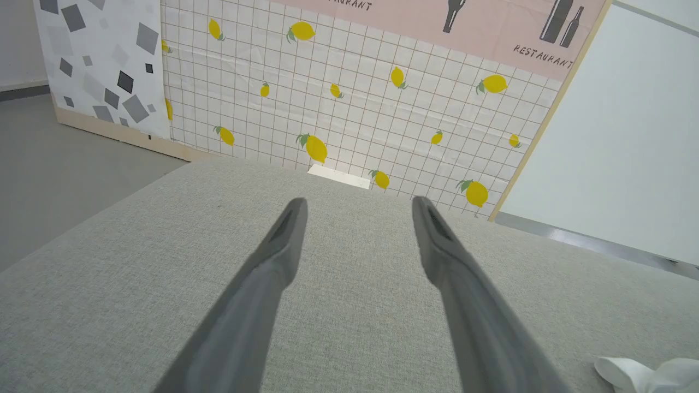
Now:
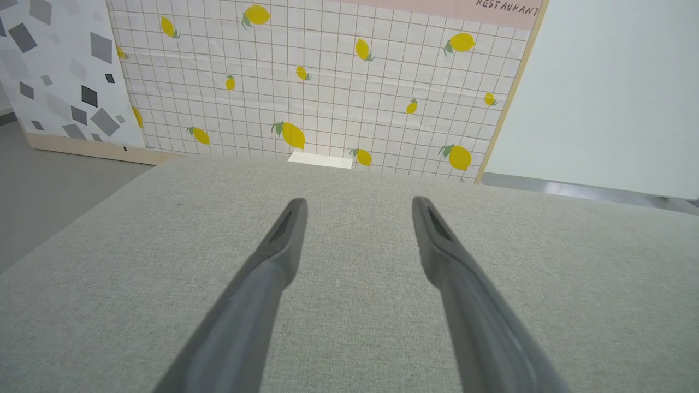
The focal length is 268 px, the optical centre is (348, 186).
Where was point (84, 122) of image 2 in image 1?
[115, 106]
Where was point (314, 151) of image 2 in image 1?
[334, 167]
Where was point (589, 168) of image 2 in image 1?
[602, 222]
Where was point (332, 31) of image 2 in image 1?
[371, 56]
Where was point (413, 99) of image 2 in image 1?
[439, 131]
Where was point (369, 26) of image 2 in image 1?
[408, 56]
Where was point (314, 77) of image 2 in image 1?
[346, 96]
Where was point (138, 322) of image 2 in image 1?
[180, 322]
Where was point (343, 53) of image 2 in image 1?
[378, 78]
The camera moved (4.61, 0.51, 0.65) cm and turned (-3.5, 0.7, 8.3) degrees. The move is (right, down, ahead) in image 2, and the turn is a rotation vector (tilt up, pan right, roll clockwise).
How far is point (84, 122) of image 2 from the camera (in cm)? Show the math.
Match in image 1: (115, 106)
Lens distortion: too large to triangulate
Estimated depth ≈ 100.8 cm
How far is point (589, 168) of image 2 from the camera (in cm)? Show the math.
Match in image 1: (602, 222)
Lens distortion: too large to triangulate
Estimated depth ≈ 111.8 cm
